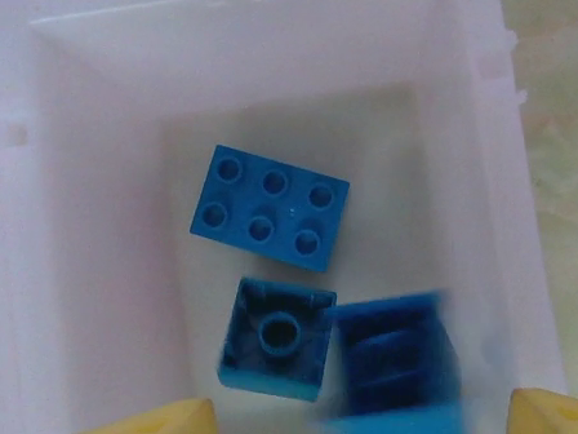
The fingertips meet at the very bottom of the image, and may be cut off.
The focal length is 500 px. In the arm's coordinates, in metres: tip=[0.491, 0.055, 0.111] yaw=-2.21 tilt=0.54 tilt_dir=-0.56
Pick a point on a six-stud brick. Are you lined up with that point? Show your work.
Six-stud brick: pixel (270, 207)
Going straight down, the gripper lands at: (370, 360)
Error right in the image ≈ -0.032 m
Error up in the image ≈ 0.050 m
Image right, in the arm's axes = (cos(yaw), sin(yaw)) = (cos(-2.21), sin(-2.21)) = (-0.597, -0.803)
Image up, in the arm's axes = (-sin(yaw), cos(yaw)) = (0.803, -0.597)
Move = error right × image right + error up × image up = -0.032 × (-0.597, -0.803) + 0.050 × (0.803, -0.597) = (0.059, -0.004) m
Target = tip + move = (0.491, 0.055) + (0.059, -0.004) = (0.550, 0.051) m
Distance to move = √(0.059² + (-0.004)²) = 0.059 m
Lined up (within 0.02 m)? 0.059 ≥ 0.02, so no
